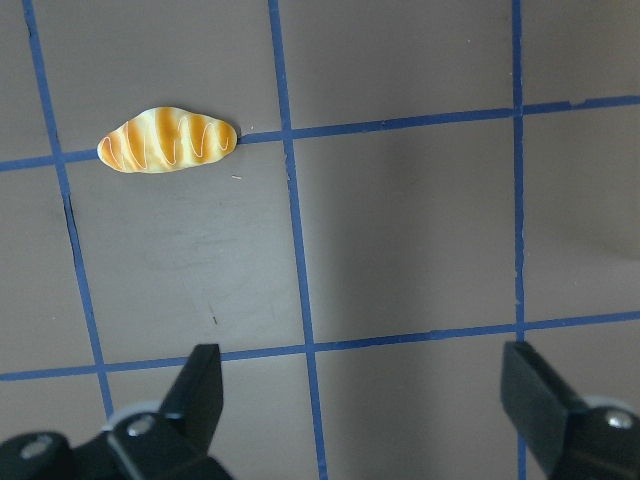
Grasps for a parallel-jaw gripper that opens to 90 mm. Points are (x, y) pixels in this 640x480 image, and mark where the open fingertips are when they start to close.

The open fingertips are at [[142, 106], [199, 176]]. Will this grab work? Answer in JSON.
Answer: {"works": true}

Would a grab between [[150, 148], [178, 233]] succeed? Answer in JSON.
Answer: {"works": false, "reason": "finger_hits_object"}

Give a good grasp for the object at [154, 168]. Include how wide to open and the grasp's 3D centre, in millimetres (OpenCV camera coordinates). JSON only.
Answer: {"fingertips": [[159, 98], [181, 180]], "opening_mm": 82, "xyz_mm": [-157, -98, 466]}

